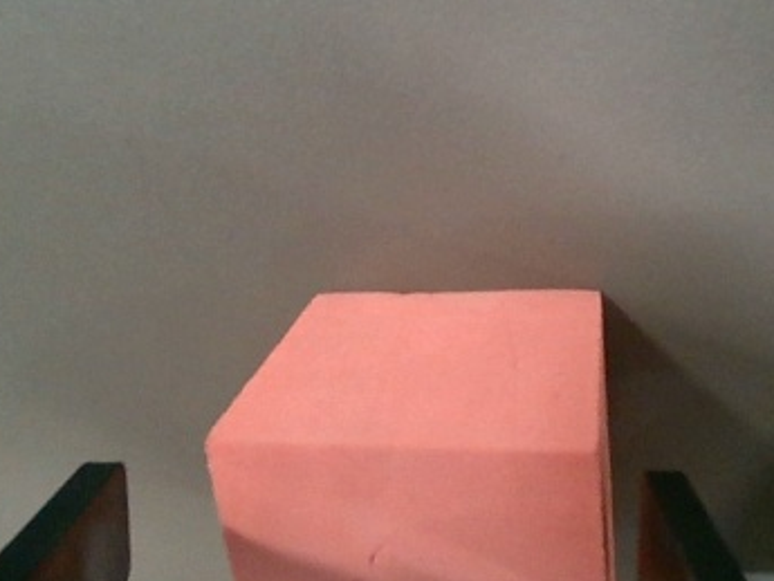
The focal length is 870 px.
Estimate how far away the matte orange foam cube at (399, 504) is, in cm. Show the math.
True size ~ 5.9 cm
Opposite edges: (219, 507), (609, 501)
Size in pixels = sqrt((609 - 219)**2 + (507 - 501)**2) = 390 px
Distance = focal length * true size / size in pixels = 870 * 5.9 / 390 = 13.2 cm
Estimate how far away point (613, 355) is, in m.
0.182
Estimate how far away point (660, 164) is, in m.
0.169
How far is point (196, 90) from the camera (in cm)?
18.1
